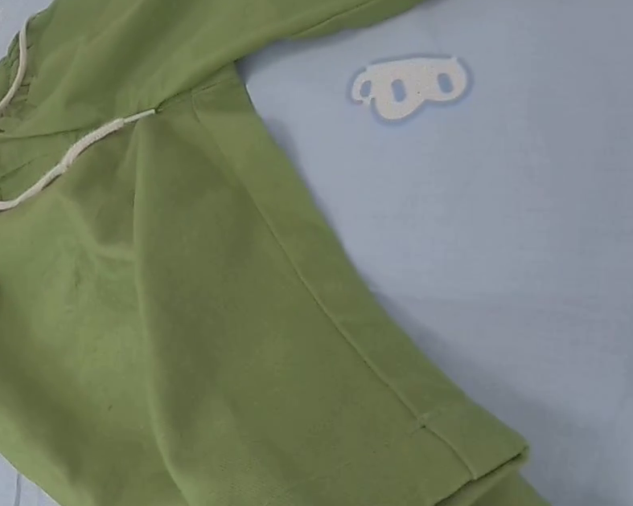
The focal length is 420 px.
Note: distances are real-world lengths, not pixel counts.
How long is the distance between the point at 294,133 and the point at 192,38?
9.7 cm

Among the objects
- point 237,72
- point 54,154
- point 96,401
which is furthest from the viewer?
point 54,154

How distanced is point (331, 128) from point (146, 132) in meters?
0.10

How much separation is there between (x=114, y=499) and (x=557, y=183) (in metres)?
0.21

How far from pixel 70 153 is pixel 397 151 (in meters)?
0.20

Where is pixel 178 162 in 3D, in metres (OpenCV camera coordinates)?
(-0.066, -0.046, 0.196)

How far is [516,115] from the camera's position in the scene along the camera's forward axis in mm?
147

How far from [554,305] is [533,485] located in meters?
0.05

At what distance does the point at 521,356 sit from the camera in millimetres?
122

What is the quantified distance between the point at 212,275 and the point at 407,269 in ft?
0.25

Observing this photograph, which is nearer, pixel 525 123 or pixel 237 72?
pixel 525 123

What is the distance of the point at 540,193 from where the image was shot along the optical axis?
13.5 centimetres

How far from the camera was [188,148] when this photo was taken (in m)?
0.20

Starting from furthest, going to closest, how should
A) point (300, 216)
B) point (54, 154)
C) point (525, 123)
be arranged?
point (54, 154), point (300, 216), point (525, 123)

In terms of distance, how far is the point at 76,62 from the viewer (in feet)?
0.84

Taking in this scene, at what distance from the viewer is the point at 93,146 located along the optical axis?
0.23 metres

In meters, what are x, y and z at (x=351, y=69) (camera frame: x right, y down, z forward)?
(0.018, -0.085, 0.190)

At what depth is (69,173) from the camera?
221 millimetres

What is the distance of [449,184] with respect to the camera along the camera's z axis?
0.15m

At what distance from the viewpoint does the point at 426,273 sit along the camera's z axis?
0.474 ft

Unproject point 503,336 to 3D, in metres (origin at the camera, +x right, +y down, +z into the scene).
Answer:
(0.059, 0.024, 0.126)

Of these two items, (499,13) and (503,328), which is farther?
(499,13)

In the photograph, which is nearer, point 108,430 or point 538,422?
point 538,422
